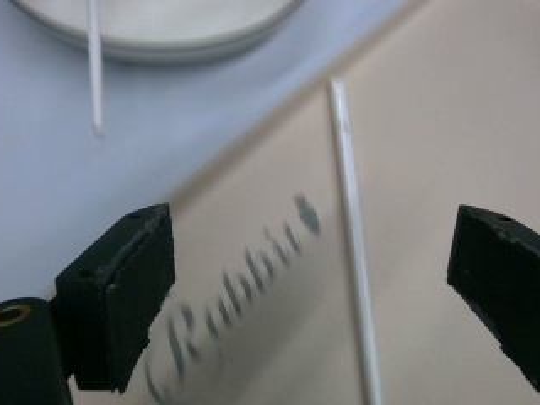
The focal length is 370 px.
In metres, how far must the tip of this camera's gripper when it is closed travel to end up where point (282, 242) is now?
0.059

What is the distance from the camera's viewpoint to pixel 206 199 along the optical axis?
0.577 ft

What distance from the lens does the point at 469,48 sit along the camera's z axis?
0.758 feet

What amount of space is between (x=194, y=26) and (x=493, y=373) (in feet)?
0.765

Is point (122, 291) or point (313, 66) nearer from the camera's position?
point (122, 291)

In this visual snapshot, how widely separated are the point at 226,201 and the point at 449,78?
0.156 m

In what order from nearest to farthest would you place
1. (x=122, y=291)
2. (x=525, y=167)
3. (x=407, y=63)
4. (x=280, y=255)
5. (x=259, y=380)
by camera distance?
(x=122, y=291) < (x=259, y=380) < (x=280, y=255) < (x=525, y=167) < (x=407, y=63)

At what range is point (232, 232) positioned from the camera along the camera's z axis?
171 millimetres

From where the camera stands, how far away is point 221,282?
162mm

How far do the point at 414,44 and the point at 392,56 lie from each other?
0.019m

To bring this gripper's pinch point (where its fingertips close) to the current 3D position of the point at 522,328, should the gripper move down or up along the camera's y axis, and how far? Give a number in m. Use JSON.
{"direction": "down", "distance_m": 0.018}

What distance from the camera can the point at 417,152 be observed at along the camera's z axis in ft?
0.644

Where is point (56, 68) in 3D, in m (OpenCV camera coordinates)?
(-0.116, -0.073, 0.202)

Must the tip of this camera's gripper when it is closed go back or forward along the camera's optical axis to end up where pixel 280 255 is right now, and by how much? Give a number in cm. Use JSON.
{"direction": "forward", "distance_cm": 5.5}

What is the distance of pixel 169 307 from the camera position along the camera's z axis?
0.156 metres

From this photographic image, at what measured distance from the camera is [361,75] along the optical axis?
214 mm

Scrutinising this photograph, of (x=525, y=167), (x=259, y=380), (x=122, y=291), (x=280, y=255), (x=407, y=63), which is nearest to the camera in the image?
(x=122, y=291)

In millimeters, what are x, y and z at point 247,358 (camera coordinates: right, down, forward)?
(-9, 64, 151)

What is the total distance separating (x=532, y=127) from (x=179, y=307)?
219 mm

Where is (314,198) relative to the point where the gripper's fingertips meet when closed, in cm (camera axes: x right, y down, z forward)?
(0.9, -1.0, 6.8)

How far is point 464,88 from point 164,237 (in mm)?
206

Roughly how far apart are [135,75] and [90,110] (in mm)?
32

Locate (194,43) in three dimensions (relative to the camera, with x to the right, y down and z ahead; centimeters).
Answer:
(-3.7, -7.8, 18.0)

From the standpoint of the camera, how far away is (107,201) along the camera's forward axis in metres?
0.175

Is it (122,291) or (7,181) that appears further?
(7,181)

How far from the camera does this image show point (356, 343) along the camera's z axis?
0.511 ft
